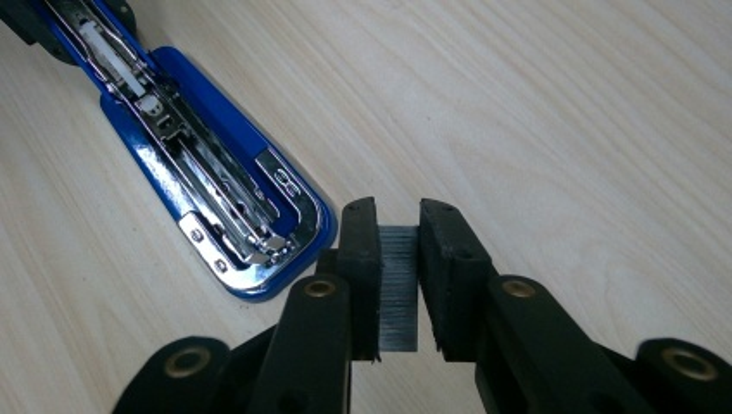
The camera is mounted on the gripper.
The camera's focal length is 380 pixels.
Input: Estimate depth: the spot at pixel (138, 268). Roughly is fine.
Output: 18 cm
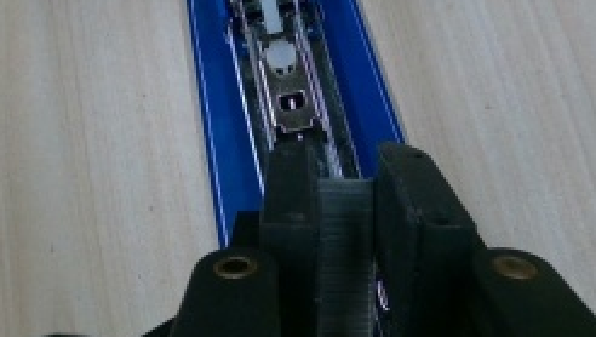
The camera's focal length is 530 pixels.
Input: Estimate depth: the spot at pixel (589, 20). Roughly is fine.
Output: 15 cm
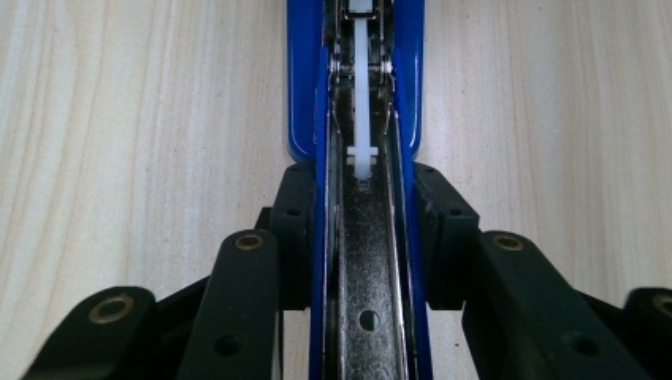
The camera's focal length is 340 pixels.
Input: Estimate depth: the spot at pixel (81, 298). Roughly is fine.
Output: 12 cm
